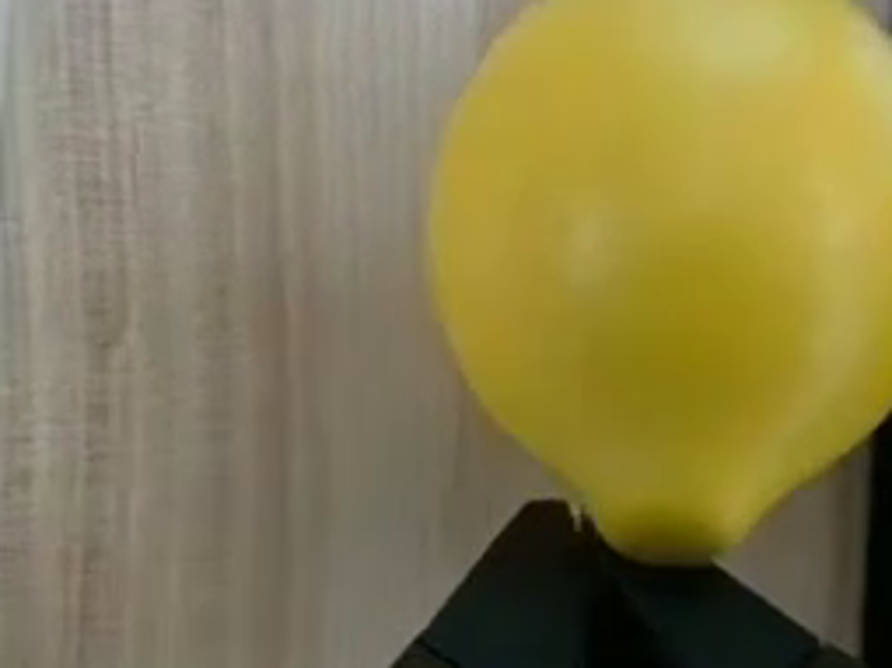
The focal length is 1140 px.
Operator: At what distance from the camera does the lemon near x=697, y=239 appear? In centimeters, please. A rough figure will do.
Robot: approximately 9 cm
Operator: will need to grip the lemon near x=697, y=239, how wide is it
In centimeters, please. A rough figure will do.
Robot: approximately 5 cm
